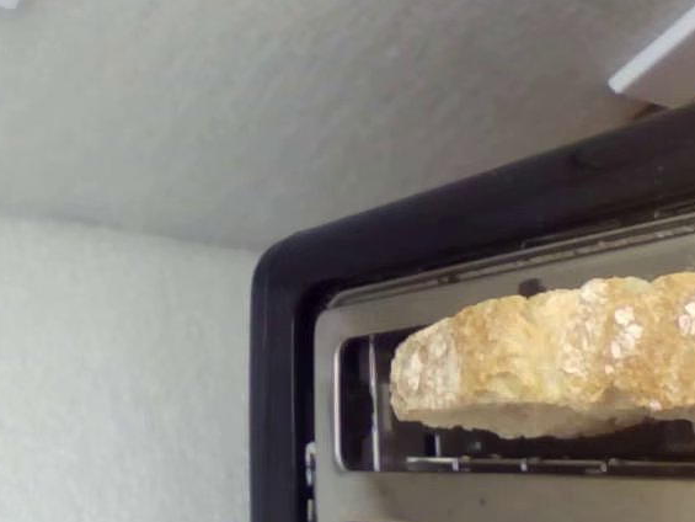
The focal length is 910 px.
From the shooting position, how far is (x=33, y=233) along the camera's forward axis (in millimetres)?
558

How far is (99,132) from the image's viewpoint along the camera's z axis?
515 millimetres

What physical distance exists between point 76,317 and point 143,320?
0.045 meters

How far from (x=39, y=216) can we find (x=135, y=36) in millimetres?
151

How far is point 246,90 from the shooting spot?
529 mm

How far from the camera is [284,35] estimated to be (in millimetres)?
502

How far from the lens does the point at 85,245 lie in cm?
57.7

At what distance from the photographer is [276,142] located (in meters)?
0.576

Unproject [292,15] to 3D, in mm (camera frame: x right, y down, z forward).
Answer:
(-29, -128, 494)

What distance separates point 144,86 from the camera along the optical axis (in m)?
0.499

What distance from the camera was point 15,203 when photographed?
0.542m

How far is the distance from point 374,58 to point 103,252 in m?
0.209

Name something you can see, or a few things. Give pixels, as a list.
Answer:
- bread [694, 353]

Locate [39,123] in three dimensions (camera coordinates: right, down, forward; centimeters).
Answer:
(-16.7, -7.5, 49.4)

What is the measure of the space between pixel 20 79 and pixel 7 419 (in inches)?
7.26
